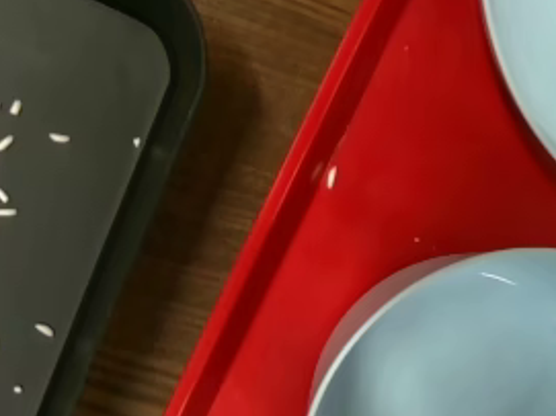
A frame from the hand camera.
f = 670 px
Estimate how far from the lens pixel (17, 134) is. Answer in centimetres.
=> 19.5
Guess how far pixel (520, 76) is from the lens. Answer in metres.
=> 0.203
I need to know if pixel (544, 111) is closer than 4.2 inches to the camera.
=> no
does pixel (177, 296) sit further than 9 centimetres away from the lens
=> yes
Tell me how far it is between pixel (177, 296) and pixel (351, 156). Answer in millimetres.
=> 70
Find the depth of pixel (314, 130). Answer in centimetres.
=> 19.3
